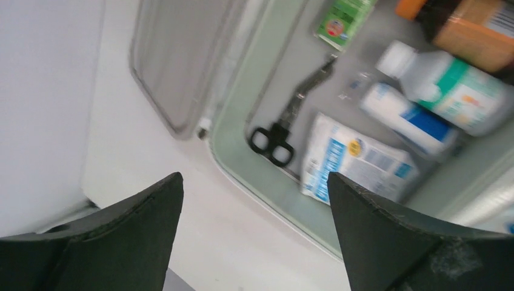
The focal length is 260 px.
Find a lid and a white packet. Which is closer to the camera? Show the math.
Lid: pixel (399, 54), depth ~ 22.1 cm
White packet: pixel (347, 153), depth ~ 27.7 cm
Depths: 22.1 < 27.7
Answer: lid
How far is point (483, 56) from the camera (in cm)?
19.4
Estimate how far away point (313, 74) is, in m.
0.287
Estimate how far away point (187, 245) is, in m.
0.468
